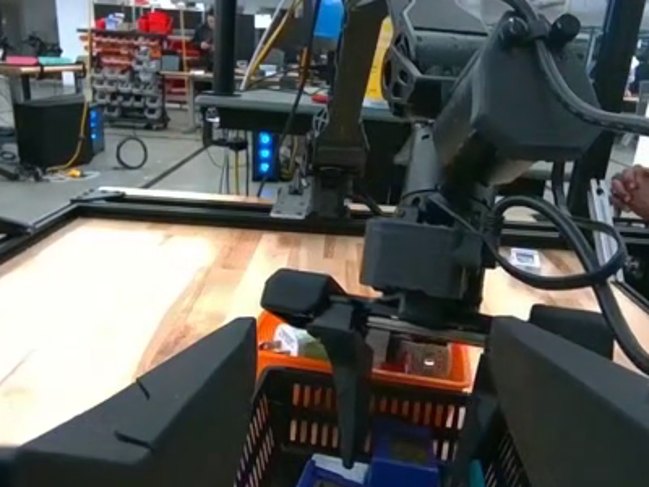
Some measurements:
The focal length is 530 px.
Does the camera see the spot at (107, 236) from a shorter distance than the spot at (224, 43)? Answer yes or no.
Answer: yes
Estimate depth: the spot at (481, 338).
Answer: 283 mm
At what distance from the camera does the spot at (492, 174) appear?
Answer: 275 mm
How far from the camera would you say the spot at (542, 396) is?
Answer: 84 mm
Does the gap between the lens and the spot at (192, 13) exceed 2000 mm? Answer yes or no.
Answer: yes
